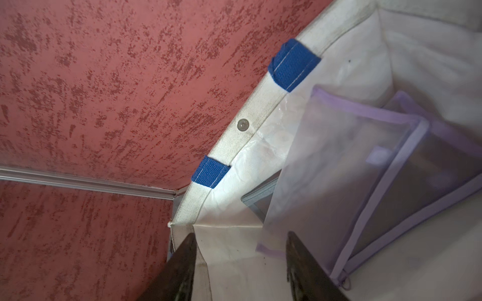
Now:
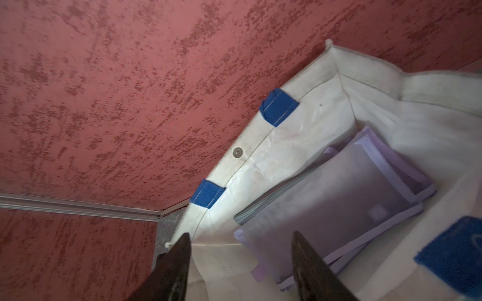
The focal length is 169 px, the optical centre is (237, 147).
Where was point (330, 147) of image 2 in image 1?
[358, 118]
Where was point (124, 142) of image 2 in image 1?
[129, 119]
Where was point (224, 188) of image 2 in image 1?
[228, 166]
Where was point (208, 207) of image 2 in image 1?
[212, 186]
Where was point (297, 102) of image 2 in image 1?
[318, 58]
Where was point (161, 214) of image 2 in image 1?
[176, 193]
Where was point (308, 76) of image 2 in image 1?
[335, 17]
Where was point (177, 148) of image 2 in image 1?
[184, 126]
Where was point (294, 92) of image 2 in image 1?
[315, 43]
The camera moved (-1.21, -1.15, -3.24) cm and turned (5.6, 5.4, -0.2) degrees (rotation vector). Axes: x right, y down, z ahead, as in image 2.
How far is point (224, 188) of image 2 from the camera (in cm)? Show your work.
In image 1: (228, 166)
Lens distortion: small
With the camera's turn undone = (228, 166) rotated by (-5.6, -5.4, 0.2) degrees = (212, 183)
Parallax in x = 212 − 224 = -12 px
Pixels from centre = 212 − 237 = -25 px
Depth = (focal length × move right − pixels from centre × move ahead) ÷ parallax = (169 × (-1.21) − (-25) × (-3.24)) ÷ (-12) = (-204.49 − 81) ÷ (-12) = -285.49 ÷ (-12) = 23.8 cm
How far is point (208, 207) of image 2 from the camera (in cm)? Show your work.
In image 1: (212, 186)
Lens distortion: small
With the camera's turn undone = (212, 186) rotated by (-5.6, -5.4, 0.2) degrees = (194, 205)
Parallax in x = 194 − 208 = -14 px
Pixels from centre = 194 − 237 = -43 px
Depth = (focal length × move right − pixels from centre × move ahead) ÷ parallax = (169 × (-1.21) − (-43) × (-3.24)) ÷ (-14) = (-204.49 − 139.32) ÷ (-14) = -343.81 ÷ (-14) = 24.6 cm
